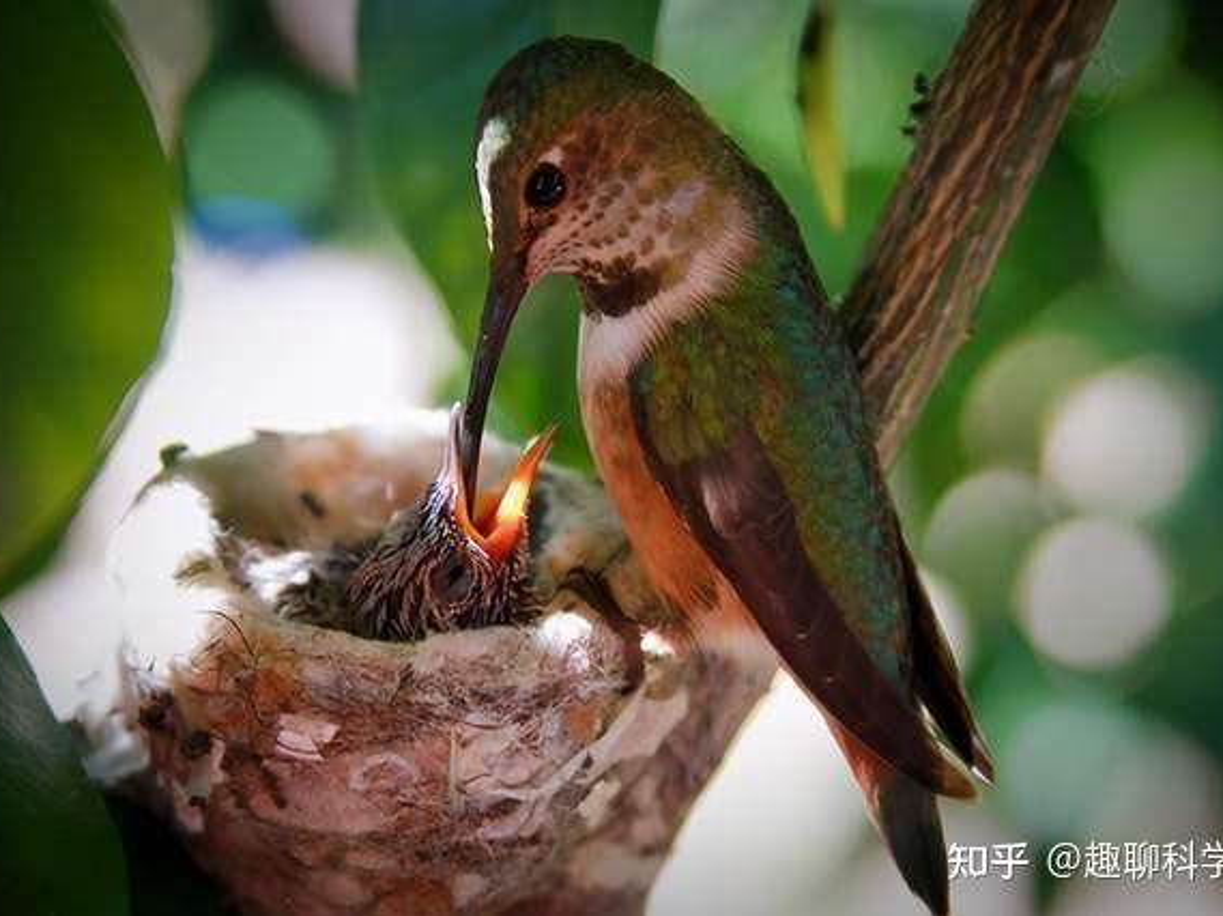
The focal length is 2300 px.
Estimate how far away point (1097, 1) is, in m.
0.148
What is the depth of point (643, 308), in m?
0.148
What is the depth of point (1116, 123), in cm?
17.8
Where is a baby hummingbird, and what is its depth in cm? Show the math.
Position in the image: (450, 555)
Edges: (372, 637), (551, 428)
Span in pixels = sqrt((551 - 372)^2 + (637 - 428)^2) = 275 px
Actual span ≈ 2.0 cm
Depth = focal length * actual span / span in pixels = 2300 * 2.0 / 275 = 16.7 cm
